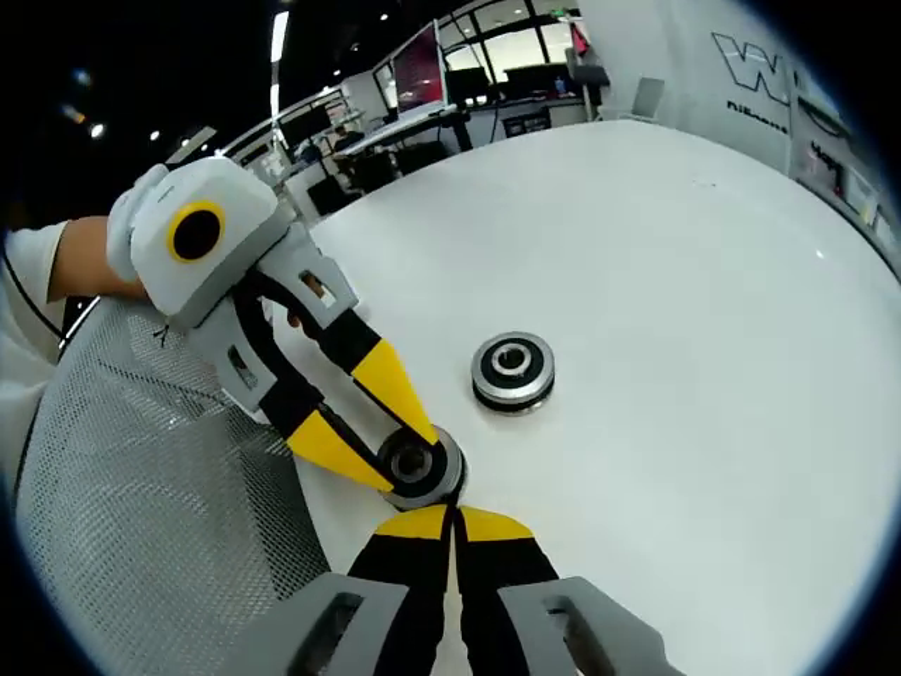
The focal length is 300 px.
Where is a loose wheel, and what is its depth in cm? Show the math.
Location: (514, 369)
Endpoints: (472, 372), (553, 372)
Size in pixels = 553 - 472 = 81 px
Physical size ≈ 4.0 cm
Depth = focal length × physical size / size in pixels = 300 × 4.0 / 81 = 14.8 cm
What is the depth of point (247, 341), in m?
0.116
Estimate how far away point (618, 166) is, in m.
0.331
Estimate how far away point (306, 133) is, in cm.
233.2
